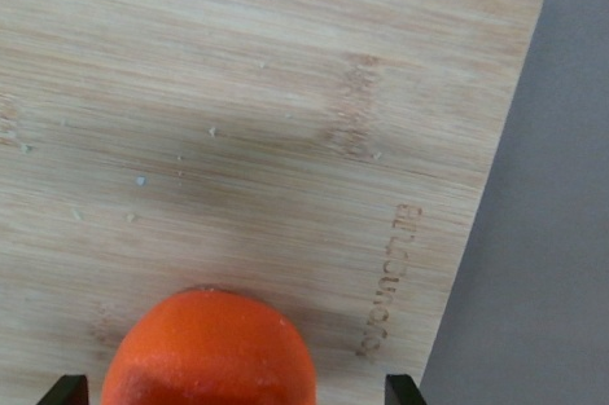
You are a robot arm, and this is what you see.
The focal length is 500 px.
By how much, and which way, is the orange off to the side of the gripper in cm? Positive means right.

-0.8

